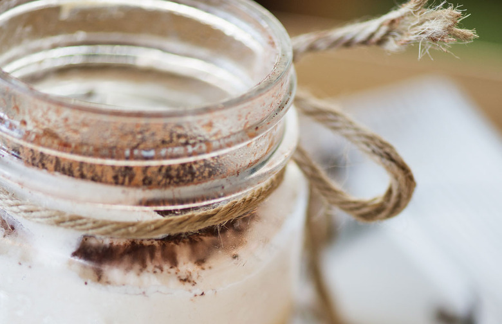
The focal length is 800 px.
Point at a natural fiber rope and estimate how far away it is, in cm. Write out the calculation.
Pixel: (371, 149)
Endpoints: (296, 96), (398, 212)
Size in pixels = √((398 − 296)² + (212 − 96)²) = 154 px
Physical size ≈ 3.4 cm
Depth = focal length × physical size / size in pixels = 800 × 3.4 / 154 = 17.7 cm
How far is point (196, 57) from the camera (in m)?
0.202
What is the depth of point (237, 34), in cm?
18.5
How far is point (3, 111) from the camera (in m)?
0.143
